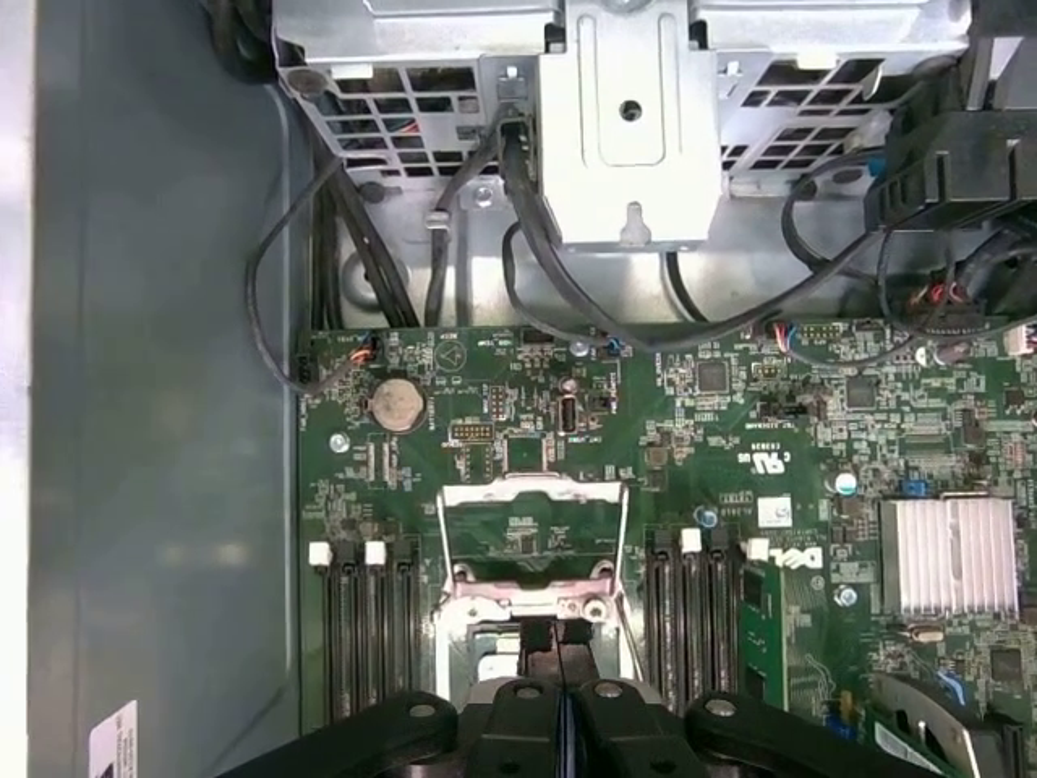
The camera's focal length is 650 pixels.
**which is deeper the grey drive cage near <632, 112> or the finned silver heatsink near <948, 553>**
The finned silver heatsink

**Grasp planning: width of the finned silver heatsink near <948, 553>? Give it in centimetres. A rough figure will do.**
4 cm

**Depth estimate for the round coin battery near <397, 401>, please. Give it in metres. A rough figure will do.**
0.25 m

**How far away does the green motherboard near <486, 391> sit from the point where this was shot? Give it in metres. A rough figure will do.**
0.25 m

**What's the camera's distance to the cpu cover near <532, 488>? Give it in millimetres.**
249 mm

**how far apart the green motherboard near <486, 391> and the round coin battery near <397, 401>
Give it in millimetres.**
34 mm

